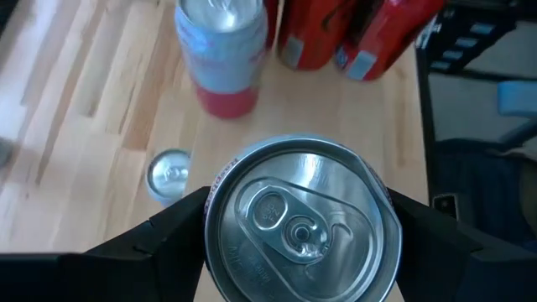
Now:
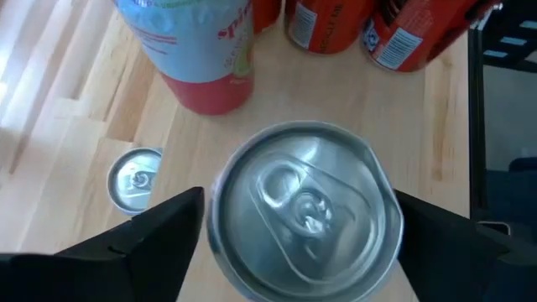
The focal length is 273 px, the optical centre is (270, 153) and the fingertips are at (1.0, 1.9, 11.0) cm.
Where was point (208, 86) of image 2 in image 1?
[231, 96]
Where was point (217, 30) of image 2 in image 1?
[249, 57]
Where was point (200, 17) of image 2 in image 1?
[241, 50]
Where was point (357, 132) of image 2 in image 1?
[339, 139]
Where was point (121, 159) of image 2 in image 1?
[155, 158]
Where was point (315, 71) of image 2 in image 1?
[301, 84]
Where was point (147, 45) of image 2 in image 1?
[199, 68]
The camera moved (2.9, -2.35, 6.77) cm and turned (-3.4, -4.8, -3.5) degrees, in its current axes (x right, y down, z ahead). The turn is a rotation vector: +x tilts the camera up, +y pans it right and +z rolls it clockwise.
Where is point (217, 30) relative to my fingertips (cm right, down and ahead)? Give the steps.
In image 1: (249, 57)
Lens distortion: small
Without the rotation = (249, 57) rotated by (3.4, 4.8, 3.5) degrees = (278, 38)
Disparity in x = 278 - 217 = 61 px
Pixels from centre = 278 - 270 = 8 px
Depth = (focal length × move right - pixels from centre × move ahead) / disparity = (273 × 2.9 - 8 × 6.77) / 61 = (791.7 - 54.16) / 61 = 737.54 / 61 = 12.1 cm
Right of the camera = (x - centre x) × depth / focal length = (217 - 270) × 12.1 / 273 = -2.3 cm
Down from the camera = (y - centre y) × depth / focal length = (30 - 153) × 12.1 / 273 = -5.5 cm
From the fingertips = (right, down, depth) - fingertips = (-2.3, -5.5, 12.1) - (1.0, 1.9, 11.0) = (-3.3, -7.4, 1.1) cm
Between the fingers? no
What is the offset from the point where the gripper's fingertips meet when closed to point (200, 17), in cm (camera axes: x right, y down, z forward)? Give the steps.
In image 1: (241, 50)
Lens distortion: small
Without the rotation = (241, 50) rotated by (3.4, 4.8, 3.5) degrees = (270, 31)
Disparity in x = 270 - 200 = 70 px
Pixels from centre = 270 - 270 = 0 px
Depth = (focal length × move right - pixels from centre × move ahead) / disparity = (273 × 2.9 - 0 × 6.77) / 70 = (791.7 - 0) / 70 = 791.7 / 70 = 11.3 cm
Right of the camera = (x - centre x) × depth / focal length = (200 - 270) × 11.3 / 273 = -2.9 cm
Down from the camera = (y - centre y) × depth / focal length = (17 - 153) × 11.3 / 273 = -5.6 cm
From the fingertips = (right, down, depth) - fingertips = (-2.9, -5.6, 11.3) - (1.0, 1.9, 11.0) = (-3.9, -7.5, 0.3) cm
Between the fingers? no
